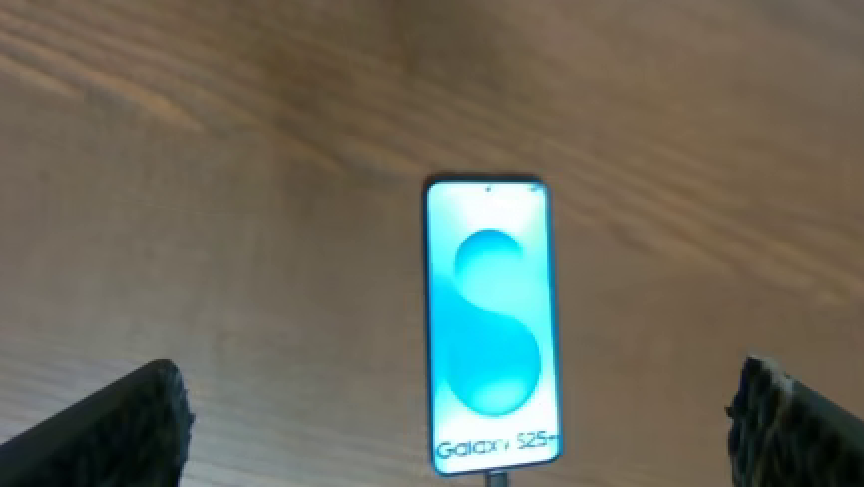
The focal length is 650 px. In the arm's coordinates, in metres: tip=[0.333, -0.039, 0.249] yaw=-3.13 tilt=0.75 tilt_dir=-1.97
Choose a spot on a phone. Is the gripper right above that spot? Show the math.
Phone: at (487, 212)
Spot straight below the gripper: (295, 344)
Offset right in the picture ~ 0.101 m
Offset up in the picture ~ 0.074 m
Picture right, in the arm's axes = (cos(yaw), sin(yaw)) = (cos(-3.13), sin(-3.13)) = (-1.000, -0.012)
Picture up, in the arm's axes = (-sin(yaw), cos(yaw)) = (0.012, -1.000)
Move = offset right * picture right + offset up * picture up = 0.101 * (-1.000, -0.012) + 0.074 * (0.012, -1.000) = (-0.100, -0.075) m
Goal = tip + move = (0.333, -0.039) + (-0.100, -0.075) = (0.233, -0.114) m
Distance to move = sqrt((-0.100)**2 + (-0.075)**2) = 0.125 m
Lined up (within 0.02 m)? 0.125 >= 0.02, so no
